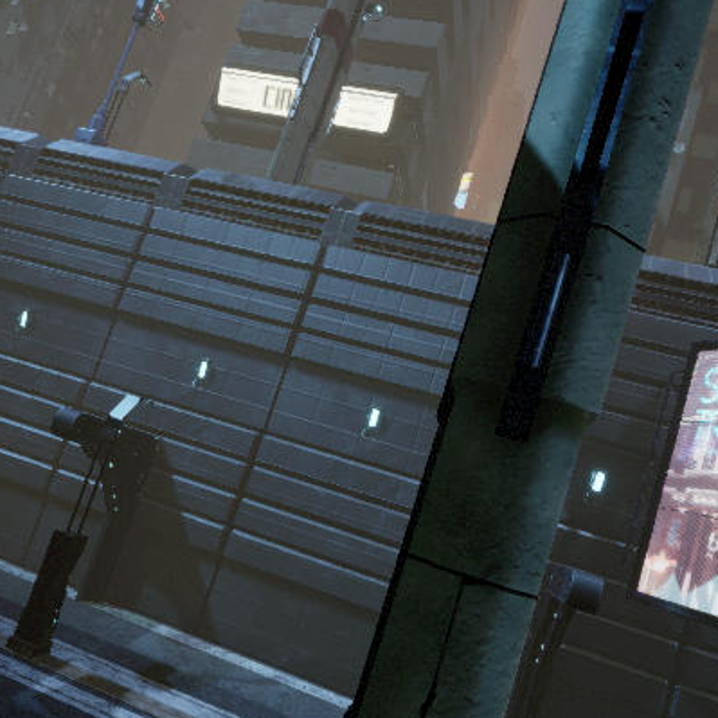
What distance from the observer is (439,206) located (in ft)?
143

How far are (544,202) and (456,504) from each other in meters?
1.59

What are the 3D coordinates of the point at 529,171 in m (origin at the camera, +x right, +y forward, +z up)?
(0.91, 3.19, 0.96)

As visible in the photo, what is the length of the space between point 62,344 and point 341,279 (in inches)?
366

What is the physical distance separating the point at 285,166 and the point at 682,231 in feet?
63.8

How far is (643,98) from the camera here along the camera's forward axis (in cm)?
308

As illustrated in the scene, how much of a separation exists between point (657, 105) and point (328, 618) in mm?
14416

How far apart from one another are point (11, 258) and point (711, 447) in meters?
21.9

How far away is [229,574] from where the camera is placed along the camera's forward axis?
51.2 feet

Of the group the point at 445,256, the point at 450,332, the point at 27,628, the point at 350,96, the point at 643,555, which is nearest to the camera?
the point at 27,628

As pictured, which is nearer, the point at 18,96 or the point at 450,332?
the point at 450,332

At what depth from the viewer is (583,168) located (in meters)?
2.65

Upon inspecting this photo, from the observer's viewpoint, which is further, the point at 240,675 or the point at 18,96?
the point at 18,96

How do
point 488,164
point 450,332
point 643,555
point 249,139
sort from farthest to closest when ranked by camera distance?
point 488,164
point 249,139
point 450,332
point 643,555

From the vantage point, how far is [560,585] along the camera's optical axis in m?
11.8

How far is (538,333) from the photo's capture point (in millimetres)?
2517

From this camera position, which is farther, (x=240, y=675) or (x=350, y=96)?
(x=350, y=96)

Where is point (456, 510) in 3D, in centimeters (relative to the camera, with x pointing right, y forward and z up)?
(47, 269, -74)

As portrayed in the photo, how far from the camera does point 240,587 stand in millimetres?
15428

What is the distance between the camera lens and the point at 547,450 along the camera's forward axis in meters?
2.70

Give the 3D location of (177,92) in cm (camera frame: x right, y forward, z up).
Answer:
(-2362, 8250, 3415)

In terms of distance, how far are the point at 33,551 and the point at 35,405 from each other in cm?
448

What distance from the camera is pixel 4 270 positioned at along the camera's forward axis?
20.1 meters
